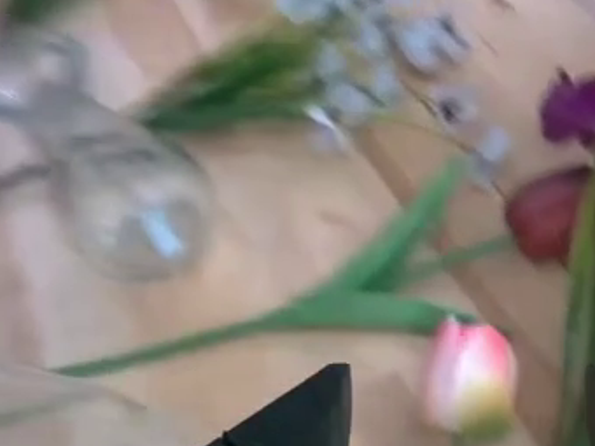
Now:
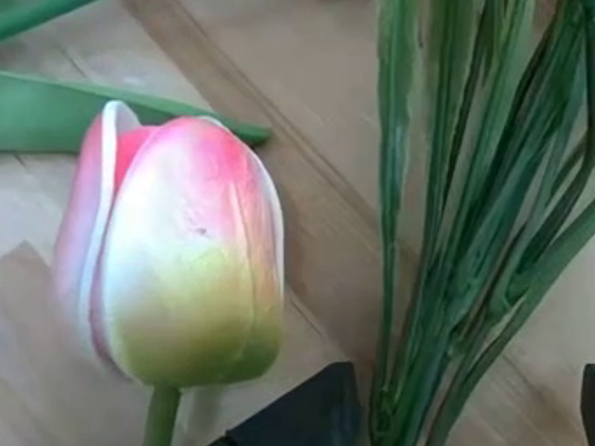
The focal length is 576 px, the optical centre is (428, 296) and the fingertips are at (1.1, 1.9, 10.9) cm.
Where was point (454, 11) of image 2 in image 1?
out of view
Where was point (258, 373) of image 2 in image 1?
[500, 439]
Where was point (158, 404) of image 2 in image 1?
[453, 445]
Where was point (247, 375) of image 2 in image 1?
[495, 439]
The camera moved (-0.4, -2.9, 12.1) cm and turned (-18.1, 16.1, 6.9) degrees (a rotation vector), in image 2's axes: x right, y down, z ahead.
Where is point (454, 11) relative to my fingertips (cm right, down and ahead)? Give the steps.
In image 1: out of view, so can't triangulate
Depth by eye ≈ 11.2 cm
Right of the camera = (x - centre x) × depth / focal length = (454 - 428) × 11.2 / 576 = 0.5 cm
Down from the camera = (y - centre y) × depth / focal length = (11 - 296) × 11.2 / 576 = -5.5 cm
Offset = (right, down, depth) - fingertips = (0.5, -5.5, 11.2) - (1.1, 1.9, 10.9) = (-0.6, -7.4, 0.3) cm
Is that point where the fingertips would close? no
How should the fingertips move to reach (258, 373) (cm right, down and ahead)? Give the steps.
In image 1: (500, 439)
Lens distortion: small
Corrected for the turn = (500, 439) rotated by (18.1, -16.1, -6.9) degrees = (342, 254)
Parallax in y = 254 - 373 = -119 px
Pixels from centre = 254 - 296 = -42 px
Depth = (focal length × move down - pixels from centre × move ahead) / parallax = (576 × (-2.9) - (-42) × 12.1) / (-119) = (-1670.4 - (-508.2)) / (-119) = -1162.2 / (-119) = 9.8 cm
Right of the camera = (x - centre x) × depth / focal length = (258 - 428) × 9.8 / 576 = -2.9 cm
Down from the camera = (y - centre y) × depth / focal length = (373 - 296) × 9.8 / 576 = 1.3 cm
Offset = (right, down, depth) - fingertips = (-2.9, 1.3, 9.8) - (1.1, 1.9, 10.9) = (-4.0, -0.6, -1.1) cm
Is that point where the fingertips would close? maybe
